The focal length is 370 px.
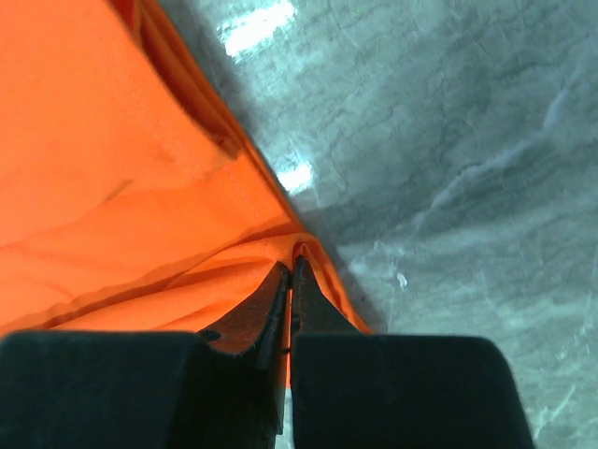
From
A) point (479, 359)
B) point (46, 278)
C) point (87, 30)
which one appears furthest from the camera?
point (46, 278)

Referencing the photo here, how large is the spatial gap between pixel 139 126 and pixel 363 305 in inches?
4.65

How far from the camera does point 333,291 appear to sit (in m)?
0.161

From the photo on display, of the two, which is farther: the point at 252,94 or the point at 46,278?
the point at 46,278

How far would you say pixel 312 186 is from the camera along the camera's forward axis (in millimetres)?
139

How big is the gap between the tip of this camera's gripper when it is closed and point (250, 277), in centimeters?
2.2

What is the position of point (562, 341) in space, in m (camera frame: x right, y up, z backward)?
(0.110, -0.051, -0.156)

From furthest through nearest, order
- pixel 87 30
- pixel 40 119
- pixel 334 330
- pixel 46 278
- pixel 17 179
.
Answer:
pixel 46 278
pixel 17 179
pixel 40 119
pixel 87 30
pixel 334 330

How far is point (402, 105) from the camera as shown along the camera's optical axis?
11.5 centimetres

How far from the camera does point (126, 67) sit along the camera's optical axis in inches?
4.21

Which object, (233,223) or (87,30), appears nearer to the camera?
(87,30)

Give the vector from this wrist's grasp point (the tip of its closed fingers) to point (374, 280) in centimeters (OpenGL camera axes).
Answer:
(3.5, -0.6, -1.0)

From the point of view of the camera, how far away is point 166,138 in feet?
0.386

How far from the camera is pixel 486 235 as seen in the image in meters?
0.134

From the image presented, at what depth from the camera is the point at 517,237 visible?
0.433ft

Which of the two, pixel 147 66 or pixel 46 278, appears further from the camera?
pixel 46 278

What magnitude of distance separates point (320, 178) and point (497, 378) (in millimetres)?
110

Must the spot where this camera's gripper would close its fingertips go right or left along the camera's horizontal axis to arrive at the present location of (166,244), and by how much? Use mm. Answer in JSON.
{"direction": "left", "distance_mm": 59}

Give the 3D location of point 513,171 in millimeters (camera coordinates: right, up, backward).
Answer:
(67, 17, -119)

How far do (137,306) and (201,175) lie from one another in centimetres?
10.7

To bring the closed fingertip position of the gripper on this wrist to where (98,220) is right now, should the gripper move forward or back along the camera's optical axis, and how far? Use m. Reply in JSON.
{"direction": "forward", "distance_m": 0.022}

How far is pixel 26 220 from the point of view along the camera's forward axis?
16.7 cm

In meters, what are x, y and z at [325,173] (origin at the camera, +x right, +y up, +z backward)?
(0.007, 0.018, -0.135)

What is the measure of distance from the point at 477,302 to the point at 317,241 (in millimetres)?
73

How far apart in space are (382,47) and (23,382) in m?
0.110

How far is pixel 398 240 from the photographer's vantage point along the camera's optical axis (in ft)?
0.475
